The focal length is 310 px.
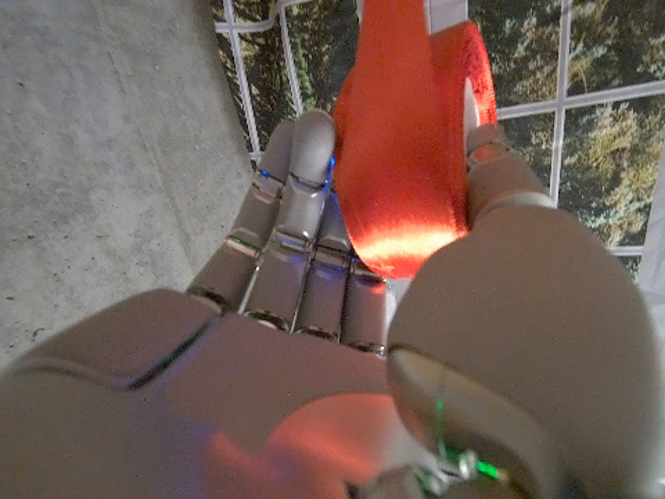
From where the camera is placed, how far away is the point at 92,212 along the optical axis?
1.526 feet

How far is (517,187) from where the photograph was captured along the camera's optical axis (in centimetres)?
7.7

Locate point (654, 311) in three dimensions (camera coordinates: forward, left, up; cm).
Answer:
(41.7, -48.9, -8.6)

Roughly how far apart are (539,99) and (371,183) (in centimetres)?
44.2

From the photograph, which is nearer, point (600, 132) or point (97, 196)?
point (600, 132)

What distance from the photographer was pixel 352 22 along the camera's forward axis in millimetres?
475

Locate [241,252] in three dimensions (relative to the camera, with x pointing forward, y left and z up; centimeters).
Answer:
(11.0, 3.1, -0.1)

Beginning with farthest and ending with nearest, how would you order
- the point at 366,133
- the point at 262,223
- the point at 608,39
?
the point at 608,39, the point at 262,223, the point at 366,133

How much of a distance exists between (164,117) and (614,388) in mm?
654

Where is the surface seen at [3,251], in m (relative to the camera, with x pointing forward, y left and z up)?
(0.387, 0.367, -0.003)

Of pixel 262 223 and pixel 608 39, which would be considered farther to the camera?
pixel 608 39

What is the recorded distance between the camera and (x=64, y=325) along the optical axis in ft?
1.418

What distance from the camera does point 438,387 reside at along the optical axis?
0.045 m

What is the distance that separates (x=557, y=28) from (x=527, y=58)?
0.041 m

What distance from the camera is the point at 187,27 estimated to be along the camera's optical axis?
1.989ft

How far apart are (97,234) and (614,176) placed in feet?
2.369

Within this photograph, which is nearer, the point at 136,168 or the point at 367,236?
the point at 367,236

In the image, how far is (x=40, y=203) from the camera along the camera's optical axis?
41.8 cm

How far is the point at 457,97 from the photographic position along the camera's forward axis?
3.38 inches

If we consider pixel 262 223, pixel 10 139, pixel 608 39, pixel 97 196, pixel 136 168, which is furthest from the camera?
pixel 136 168

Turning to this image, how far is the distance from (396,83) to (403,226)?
0.038 meters

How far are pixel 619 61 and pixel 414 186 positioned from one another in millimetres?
465

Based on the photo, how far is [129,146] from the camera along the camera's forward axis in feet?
1.676
